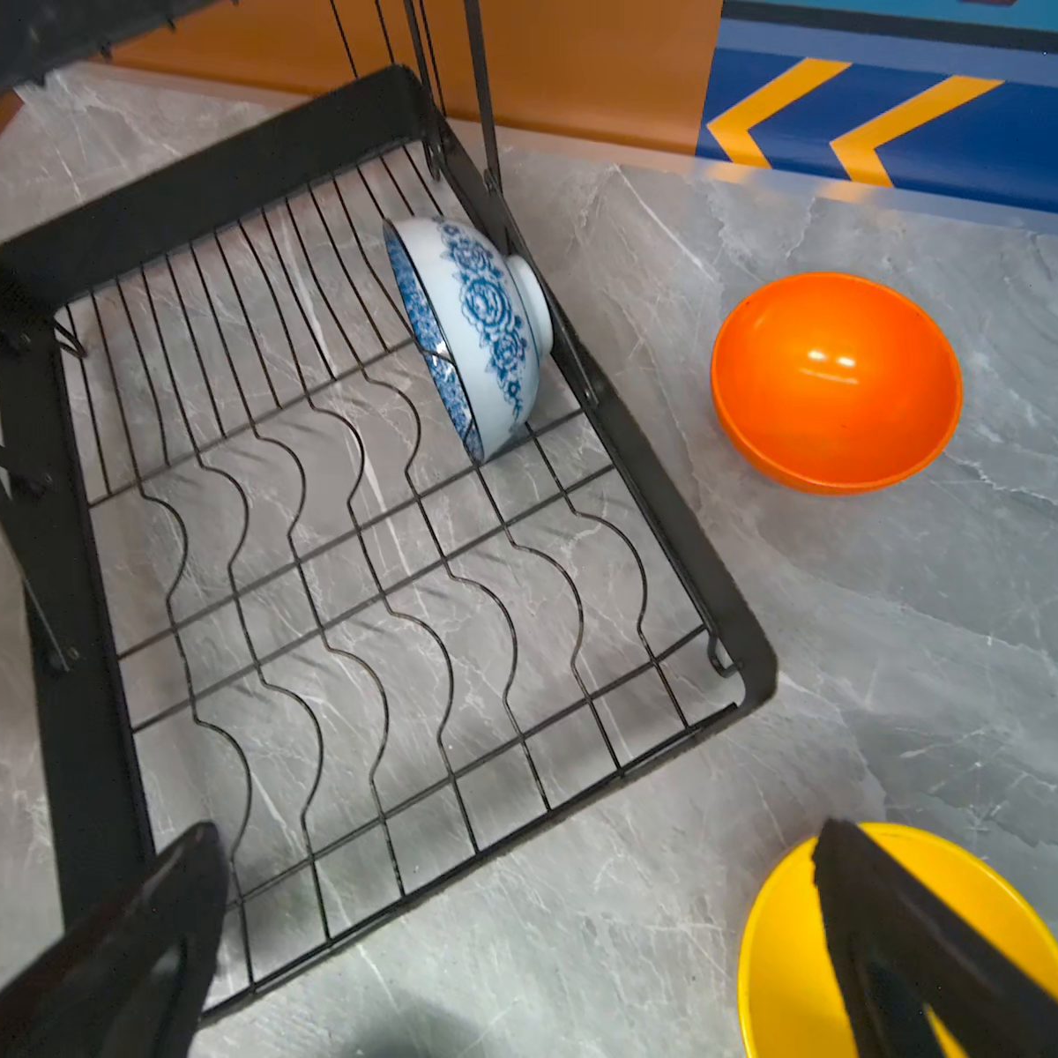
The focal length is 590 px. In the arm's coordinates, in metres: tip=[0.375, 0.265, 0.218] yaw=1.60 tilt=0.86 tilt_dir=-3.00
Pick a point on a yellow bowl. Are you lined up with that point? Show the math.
Yellow bowl: at (795, 1023)
Going straight down, the gripper lands at: (565, 795)
Offset right in the picture ≈ 0.086 m
Offset up in the picture ≈ -0.072 m
Picture right, in the arm's axes = (cos(yaw), sin(yaw)) = (cos(1.60), sin(1.60)) = (-0.029, 1.000)
Picture up, in the arm's axes = (-sin(yaw), cos(yaw)) = (-1.000, -0.029)
Move = offset right · picture right + offset up · picture up = 0.086 · (-0.029, 1.000) + (-0.072) · (-1.000, -0.029) = (0.070, 0.088) m
Goal = tip + move = (0.375, 0.265) + (0.070, 0.088) = (0.445, 0.353) m
Distance to move = √(0.070² + 0.088²) = 0.112 m
Lined up (within 0.02 m)? 0.112 ≥ 0.02, so no
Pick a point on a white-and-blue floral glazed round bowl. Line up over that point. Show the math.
White-and-blue floral glazed round bowl: at (472, 295)
Going straight down, the gripper lands at: (565, 795)
Offset right in the picture ≈ -0.029 m
Offset up in the picture ≈ 0.184 m
Picture right, in the arm's axes = (cos(yaw), sin(yaw)) = (cos(1.60), sin(1.60)) = (-0.029, 1.000)
Picture up, in the arm's axes = (-sin(yaw), cos(yaw)) = (-1.000, -0.029)
Move = offset right · picture right + offset up · picture up = -0.029 · (-0.029, 1.000) + 0.184 · (-1.000, -0.029) = (-0.183, -0.034) m
Goal = tip + move = (0.375, 0.265) + (-0.183, -0.034) = (0.192, 0.231) m
Distance to move = √((-0.183)² + (-0.034)²) = 0.186 m
Already lined up (within 0.02 m)? 0.186 ≥ 0.02, so no
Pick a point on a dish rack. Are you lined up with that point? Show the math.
Dish rack: at (372, 644)
Going straight down, the gripper lands at: (565, 795)
Offset right in the picture ≈ -0.100 m
Offset up in the picture ≈ 0.069 m
Picture right, in the arm's axes = (cos(yaw), sin(yaw)) = (cos(1.60), sin(1.60)) = (-0.029, 1.000)
Picture up, in the arm's axes = (-sin(yaw), cos(yaw)) = (-1.000, -0.029)
Move = offset right · picture right + offset up · picture up = -0.100 · (-0.029, 1.000) + 0.069 · (-1.000, -0.029) = (-0.066, -0.102) m
Goal = tip + move = (0.375, 0.265) + (-0.066, -0.102) = (0.309, 0.163) m
Distance to move = √((-0.066)² + (-0.102)²) = 0.121 m
Lined up (within 0.02 m)? 0.121 ≥ 0.02, so no
